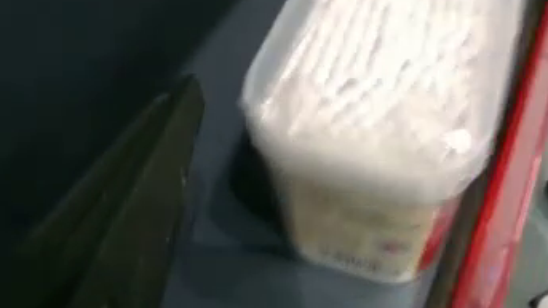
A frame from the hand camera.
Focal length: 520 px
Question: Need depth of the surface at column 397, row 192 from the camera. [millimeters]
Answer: roughly 117 mm

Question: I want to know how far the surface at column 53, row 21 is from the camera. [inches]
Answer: roughly 10.9 in

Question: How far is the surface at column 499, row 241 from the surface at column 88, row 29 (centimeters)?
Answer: roughly 21.2 cm

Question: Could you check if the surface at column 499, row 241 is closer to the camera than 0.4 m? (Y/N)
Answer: Y

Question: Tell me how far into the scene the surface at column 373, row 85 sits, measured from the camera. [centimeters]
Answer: roughly 12.4 cm

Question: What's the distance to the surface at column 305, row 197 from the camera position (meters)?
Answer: roughly 0.138 m

